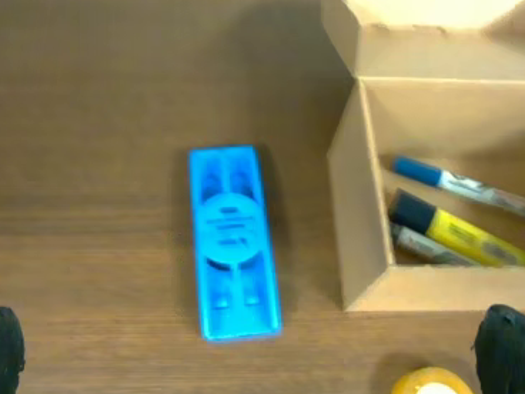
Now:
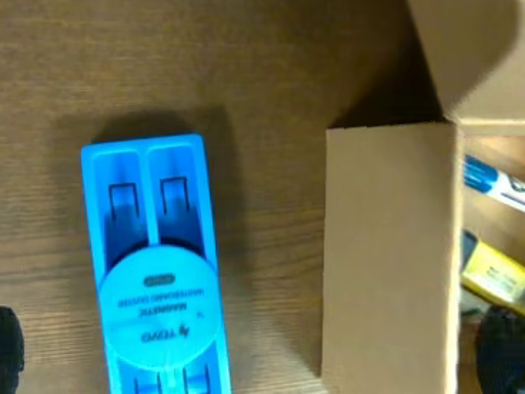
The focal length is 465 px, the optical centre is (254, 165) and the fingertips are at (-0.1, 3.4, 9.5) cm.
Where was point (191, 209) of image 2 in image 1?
[248, 182]
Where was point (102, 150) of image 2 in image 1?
[200, 152]
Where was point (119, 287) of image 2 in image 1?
[206, 213]
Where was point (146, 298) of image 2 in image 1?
[221, 219]
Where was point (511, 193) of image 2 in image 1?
[454, 181]
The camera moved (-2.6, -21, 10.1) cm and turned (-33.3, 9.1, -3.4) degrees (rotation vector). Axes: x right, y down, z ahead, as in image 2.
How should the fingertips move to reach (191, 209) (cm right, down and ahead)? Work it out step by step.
Match in image 1: (248, 182)
Lens distortion: small
Corrected for the turn = (248, 182) rotated by (33.3, -9.1, 3.4) degrees = (172, -123)
Parallax in y = -123 − 209 = -332 px
Pixels from centre = -123 − 165 = -288 px
Depth = (focal length × move down − pixels from centre × move ahead) ÷ parallax = (465 × (-21) − (-288) × 10.1) ÷ (-332) = (-9765 − (-2908.8)) ÷ (-332) = -6856.2 ÷ (-332) = 20.7 cm
Right of the camera = (x − centre x) × depth ÷ focal length = (191 − 254) × 20.7 ÷ 465 = -2.8 cm
Down from the camera = (y − centre y) × depth ÷ focal length = (209 − 165) × 20.7 ÷ 465 = 2.0 cm
Offset = (right, down, depth) − fingertips = (-2.8, 2.0, 20.7) − (-0.1, 3.4, 9.5) = (-2.7, -1.4, 11.2) cm
Would the fingertips close on that exact spot? no
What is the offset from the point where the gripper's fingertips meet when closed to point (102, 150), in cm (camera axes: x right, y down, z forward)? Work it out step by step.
Match in image 1: (200, 152)
Lens distortion: small
Corrected for the turn = (200, 152) rotated by (33.3, -9.1, 3.4) degrees = (110, -174)
Parallax in y = -174 − 150 = -324 px
Pixels from centre = -174 − 165 = -339 px
Depth = (focal length × move down − pixels from centre × move ahead) ÷ parallax = (465 × (-21) − (-339) × 10.1) ÷ (-324) = (-9765 − (-3423.9)) ÷ (-324) = -6341.1 ÷ (-324) = 19.6 cm
Right of the camera = (x − centre x) × depth ÷ focal length = (102 − 254) × 19.6 ÷ 465 = -6.4 cm
Down from the camera = (y − centre y) × depth ÷ focal length = (150 − 165) × 19.6 ÷ 465 = -0.6 cm
Offset = (right, down, depth) − fingertips = (-6.4, -0.6, 19.6) − (-0.1, 3.4, 9.5) = (-6.3, -4.0, 10.1) cm
Would the fingertips close on that exact spot? no
